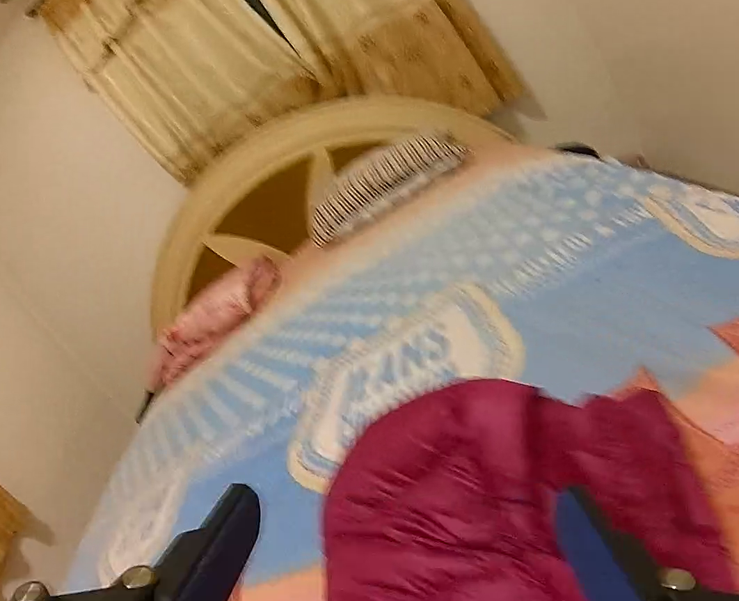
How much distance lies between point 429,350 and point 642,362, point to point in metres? 0.30m
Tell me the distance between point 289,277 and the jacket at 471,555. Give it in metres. 1.35m
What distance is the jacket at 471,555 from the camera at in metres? 0.24m
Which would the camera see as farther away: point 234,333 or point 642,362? Point 234,333
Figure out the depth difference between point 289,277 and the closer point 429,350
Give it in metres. 0.93m
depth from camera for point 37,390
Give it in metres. 1.66m
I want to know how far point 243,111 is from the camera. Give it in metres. 1.67m
